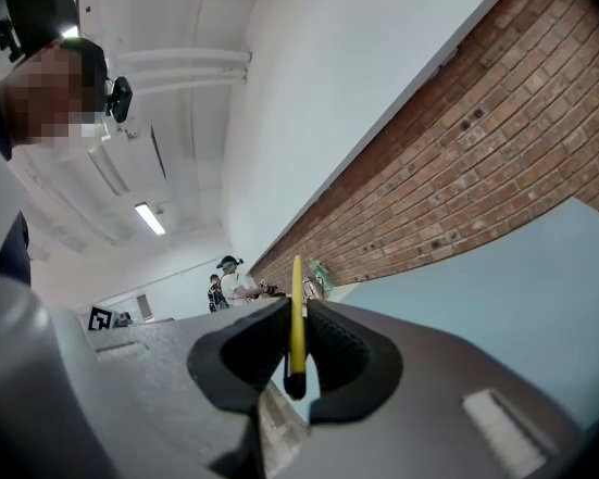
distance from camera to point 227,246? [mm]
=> 4150
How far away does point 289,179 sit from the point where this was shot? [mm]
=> 1124
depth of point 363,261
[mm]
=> 1038
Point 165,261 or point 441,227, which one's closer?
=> point 441,227
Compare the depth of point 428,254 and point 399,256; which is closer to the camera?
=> point 428,254
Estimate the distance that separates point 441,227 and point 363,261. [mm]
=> 523
